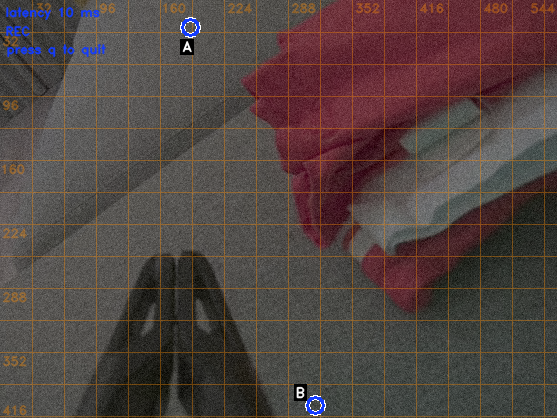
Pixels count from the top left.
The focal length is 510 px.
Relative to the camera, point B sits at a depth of 17.8 cm.
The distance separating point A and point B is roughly 65.5 cm.
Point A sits 72.9 cm from the camera.
